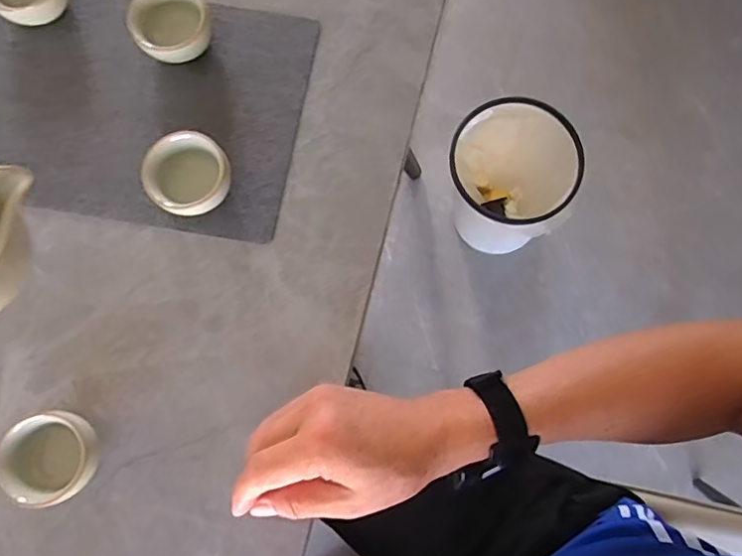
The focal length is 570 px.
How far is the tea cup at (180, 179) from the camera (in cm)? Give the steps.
Edge pixels: (140, 174), (231, 174)
Actual span: about 6.9 cm
Span in the image = 231 - 140 = 91 px
Distance = focal length * actual span / span in the image = 570 * 6.9 / 91 = 43.2 cm
